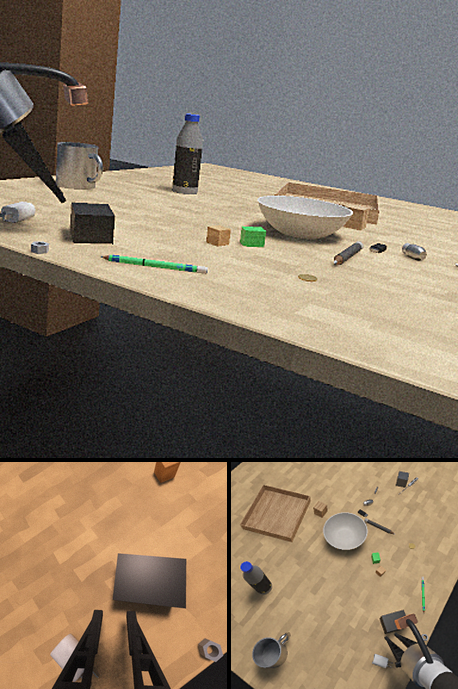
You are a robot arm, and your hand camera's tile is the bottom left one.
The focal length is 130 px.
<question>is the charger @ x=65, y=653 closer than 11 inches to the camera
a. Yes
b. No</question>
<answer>a</answer>
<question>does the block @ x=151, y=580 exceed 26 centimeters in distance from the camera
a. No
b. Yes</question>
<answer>a</answer>
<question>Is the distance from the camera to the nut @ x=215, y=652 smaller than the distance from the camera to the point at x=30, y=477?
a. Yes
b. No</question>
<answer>a</answer>
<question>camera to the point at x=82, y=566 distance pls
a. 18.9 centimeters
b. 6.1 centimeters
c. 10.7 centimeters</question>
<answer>a</answer>
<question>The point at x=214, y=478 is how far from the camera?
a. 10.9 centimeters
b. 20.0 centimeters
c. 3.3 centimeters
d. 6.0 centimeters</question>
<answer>b</answer>
